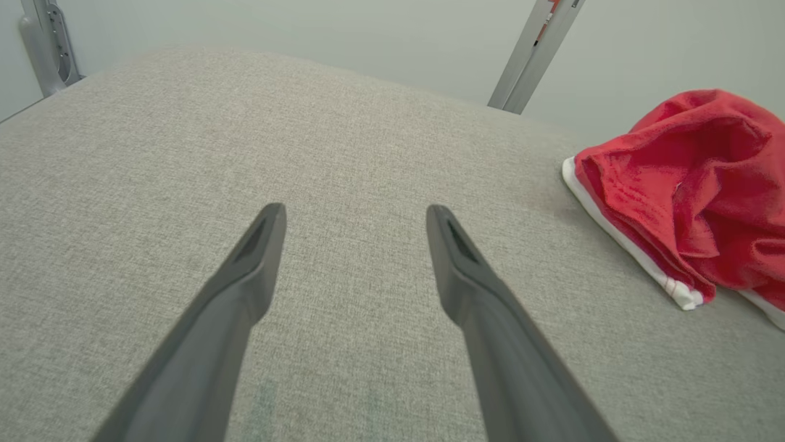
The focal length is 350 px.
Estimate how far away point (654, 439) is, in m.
0.163
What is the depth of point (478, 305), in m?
0.073
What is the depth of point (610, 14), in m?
0.596
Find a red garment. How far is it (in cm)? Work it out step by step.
Location: (694, 181)
Edge pixels: (691, 91), (691, 288)
Size in the image = 288 - 91 = 197 px
Real size ≈ 12.9 cm
Distance = focal length * real size / size in the image = 350 * 12.9 / 197 = 22.9 cm
